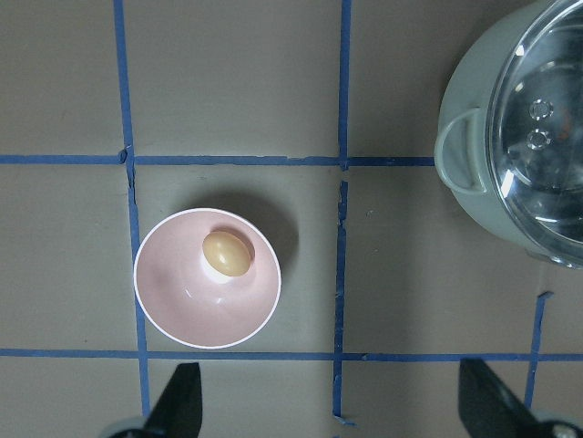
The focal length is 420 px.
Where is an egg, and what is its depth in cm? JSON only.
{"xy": [225, 253], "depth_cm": 45.3}
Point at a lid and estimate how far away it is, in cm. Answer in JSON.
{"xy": [535, 114], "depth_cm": 41.6}
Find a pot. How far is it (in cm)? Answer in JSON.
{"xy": [521, 58], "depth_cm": 32.3}
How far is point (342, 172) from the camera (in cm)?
47.2
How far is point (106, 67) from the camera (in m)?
0.452
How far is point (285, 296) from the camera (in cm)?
50.1
